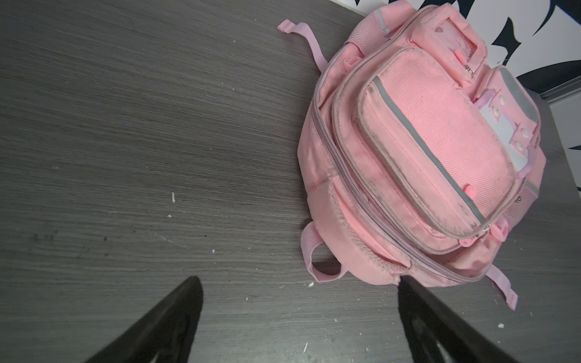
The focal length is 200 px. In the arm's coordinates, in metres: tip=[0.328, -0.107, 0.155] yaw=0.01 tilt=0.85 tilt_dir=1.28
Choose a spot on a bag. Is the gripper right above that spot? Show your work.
Bag: at (422, 158)
Spot straight below the gripper: (252, 268)
Error right in the image: about 0.182 m
Error up in the image: about 0.112 m
Image right, in the arm's axes = (cos(yaw), sin(yaw)) = (cos(0.01), sin(0.01)) = (1.000, 0.010)
Image up, in the arm's axes = (-sin(yaw), cos(yaw)) = (-0.010, 1.000)
Move = error right * image right + error up * image up = 0.182 * (1.000, 0.010) + 0.112 * (-0.010, 1.000) = (0.181, 0.114) m
New position = tip + move = (0.328, -0.107) + (0.181, 0.114) = (0.509, 0.007) m
Distance to move = sqrt(0.181^2 + 0.114^2) = 0.214 m
Lined up (within 0.02 m)? 0.214 >= 0.02, so no
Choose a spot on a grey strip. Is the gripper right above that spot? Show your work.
Grey strip: at (386, 97)
Spot straight below the gripper: (252, 268)
Error right in the image: about 0.136 m
Error up in the image: about 0.178 m
Image right, in the arm's axes = (cos(yaw), sin(yaw)) = (cos(0.01), sin(0.01)) = (1.000, 0.010)
Image up, in the arm's axes = (-sin(yaw), cos(yaw)) = (-0.010, 1.000)
Move = error right * image right + error up * image up = 0.136 * (1.000, 0.010) + 0.178 * (-0.010, 1.000) = (0.134, 0.179) m
New position = tip + move = (0.328, -0.107) + (0.134, 0.179) = (0.462, 0.072) m
Distance to move = sqrt(0.134^2 + 0.179^2) = 0.224 m
Lined up (within 0.02 m)? 0.224 >= 0.02, so no
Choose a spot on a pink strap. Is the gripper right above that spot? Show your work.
Pink strap: at (287, 27)
Spot straight below the gripper: (252, 268)
Error right in the image: about 0.033 m
Error up in the image: about 0.332 m
Image right, in the arm's axes = (cos(yaw), sin(yaw)) = (cos(0.01), sin(0.01)) = (1.000, 0.010)
Image up, in the arm's axes = (-sin(yaw), cos(yaw)) = (-0.010, 1.000)
Move = error right * image right + error up * image up = 0.033 * (1.000, 0.010) + 0.332 * (-0.010, 1.000) = (0.030, 0.332) m
New position = tip + move = (0.328, -0.107) + (0.030, 0.332) = (0.358, 0.225) m
Distance to move = sqrt(0.030^2 + 0.332^2) = 0.333 m
Lined up (within 0.02 m)? 0.333 >= 0.02, so no
